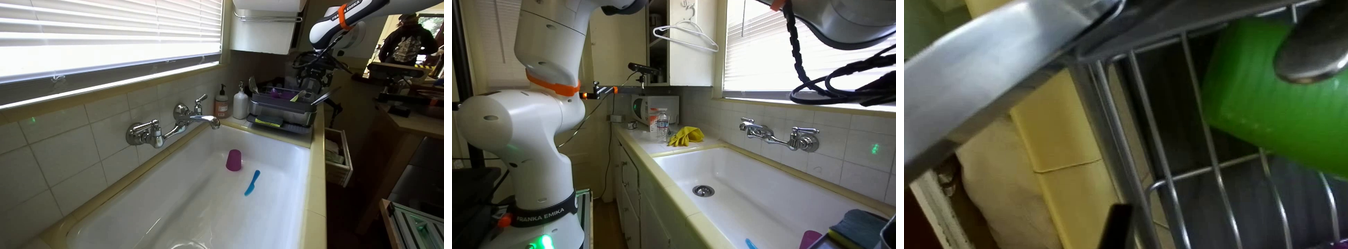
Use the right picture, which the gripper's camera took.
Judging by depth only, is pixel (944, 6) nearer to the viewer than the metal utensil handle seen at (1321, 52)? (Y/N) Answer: N
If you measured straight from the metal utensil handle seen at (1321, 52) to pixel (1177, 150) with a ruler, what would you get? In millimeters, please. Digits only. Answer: 185
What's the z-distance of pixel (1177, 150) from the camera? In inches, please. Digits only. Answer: 12.1
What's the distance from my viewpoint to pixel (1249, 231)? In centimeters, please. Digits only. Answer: 33.3
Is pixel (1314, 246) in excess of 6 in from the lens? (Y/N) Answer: Y
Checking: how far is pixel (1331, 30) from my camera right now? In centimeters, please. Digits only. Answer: 13.5
